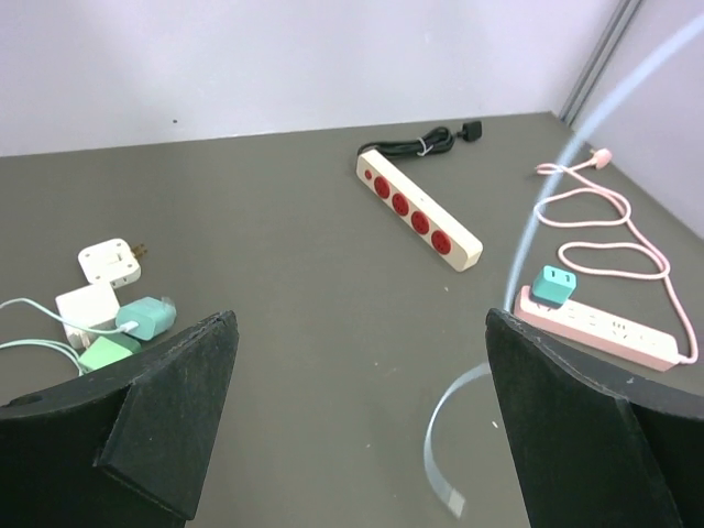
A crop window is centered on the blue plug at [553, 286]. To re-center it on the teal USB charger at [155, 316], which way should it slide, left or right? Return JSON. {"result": "left"}
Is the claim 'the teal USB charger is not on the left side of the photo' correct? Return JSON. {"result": "no"}
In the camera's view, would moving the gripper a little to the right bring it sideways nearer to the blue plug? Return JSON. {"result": "yes"}
